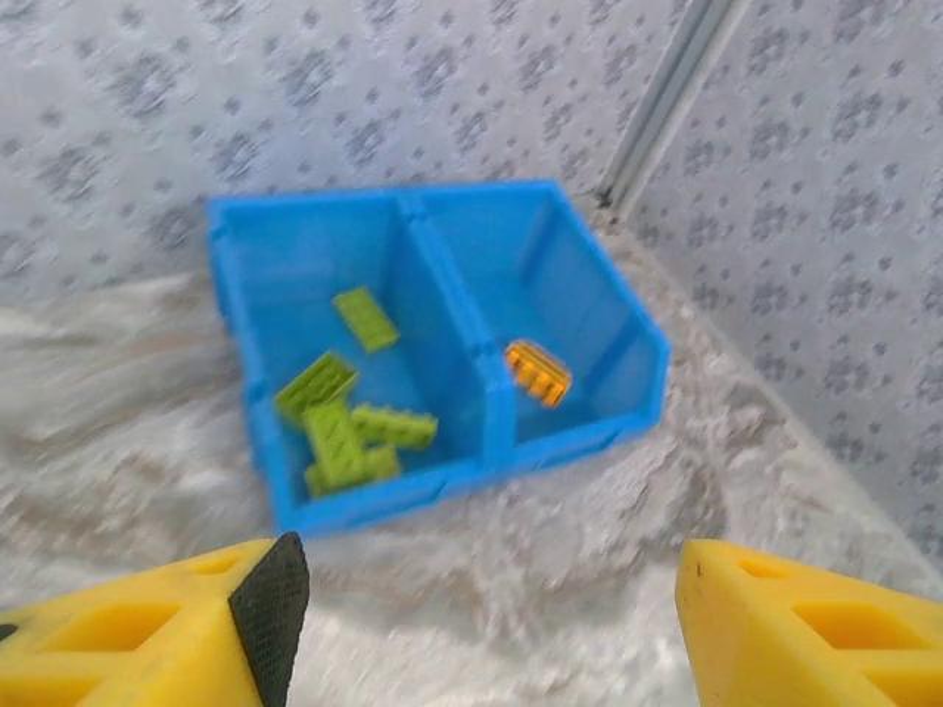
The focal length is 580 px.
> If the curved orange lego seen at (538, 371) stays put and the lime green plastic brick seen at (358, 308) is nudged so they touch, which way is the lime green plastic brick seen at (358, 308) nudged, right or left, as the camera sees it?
right
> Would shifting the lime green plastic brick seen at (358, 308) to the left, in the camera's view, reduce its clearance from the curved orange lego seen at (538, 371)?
no
